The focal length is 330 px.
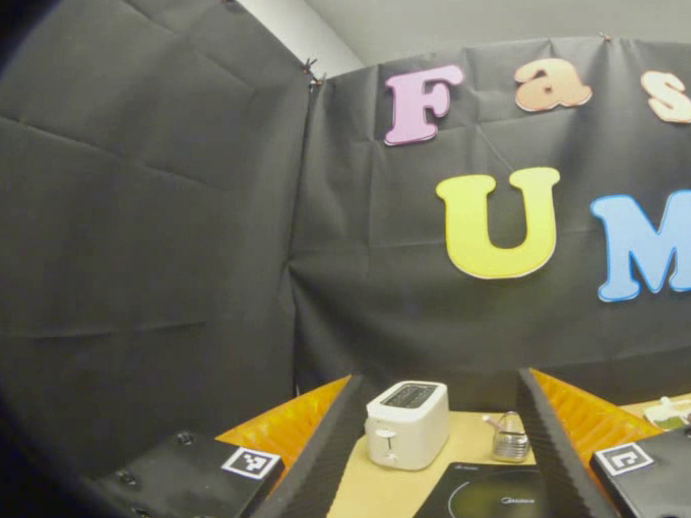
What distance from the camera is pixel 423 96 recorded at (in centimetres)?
98.7

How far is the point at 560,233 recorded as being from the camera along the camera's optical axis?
28.18 inches

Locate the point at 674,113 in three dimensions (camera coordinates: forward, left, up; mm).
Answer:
(507, -977, 517)

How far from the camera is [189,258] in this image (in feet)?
2.660

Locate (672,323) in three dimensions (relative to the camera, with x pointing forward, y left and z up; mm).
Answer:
(508, -820, -226)

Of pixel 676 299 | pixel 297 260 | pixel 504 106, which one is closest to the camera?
pixel 676 299

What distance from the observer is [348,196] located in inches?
42.59

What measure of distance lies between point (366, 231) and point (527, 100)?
28.29 inches

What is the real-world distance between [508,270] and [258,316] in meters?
0.753

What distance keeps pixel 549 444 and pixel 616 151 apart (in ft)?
3.173

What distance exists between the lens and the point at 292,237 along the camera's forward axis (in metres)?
1.155

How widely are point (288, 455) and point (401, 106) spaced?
1179 millimetres

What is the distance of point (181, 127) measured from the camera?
2.514 feet

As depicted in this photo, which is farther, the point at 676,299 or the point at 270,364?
the point at 270,364

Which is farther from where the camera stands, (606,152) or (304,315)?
(304,315)

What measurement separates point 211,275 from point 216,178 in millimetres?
314

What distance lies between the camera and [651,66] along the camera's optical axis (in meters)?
0.516

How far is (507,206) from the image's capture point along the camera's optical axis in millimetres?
807

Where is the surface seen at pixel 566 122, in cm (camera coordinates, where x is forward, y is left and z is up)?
(71.9, -63.4, 46.8)

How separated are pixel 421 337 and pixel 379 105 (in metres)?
0.926

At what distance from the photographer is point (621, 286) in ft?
2.002

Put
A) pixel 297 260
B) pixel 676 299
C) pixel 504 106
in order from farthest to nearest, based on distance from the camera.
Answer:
pixel 297 260
pixel 504 106
pixel 676 299

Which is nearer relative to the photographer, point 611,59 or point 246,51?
point 611,59
